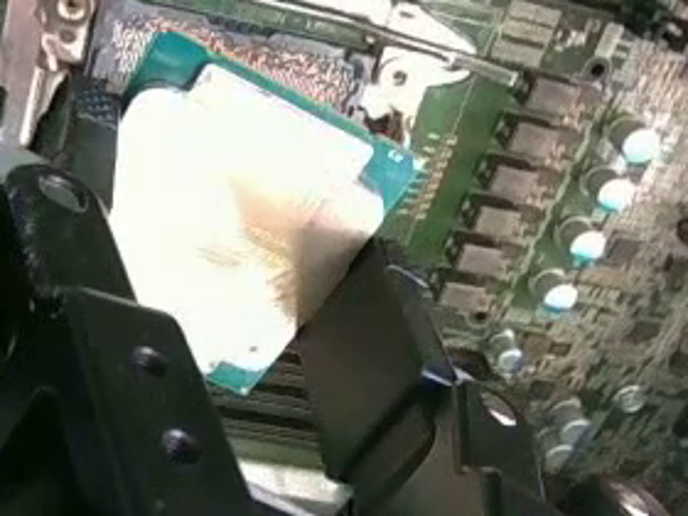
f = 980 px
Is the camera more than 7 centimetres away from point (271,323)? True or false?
True.

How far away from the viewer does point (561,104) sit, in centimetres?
The depth is 22 centimetres.

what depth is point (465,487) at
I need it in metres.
Estimated at 0.11 metres.

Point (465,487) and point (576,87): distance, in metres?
Around 0.13 metres, point to point.

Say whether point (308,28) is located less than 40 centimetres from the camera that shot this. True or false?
True.

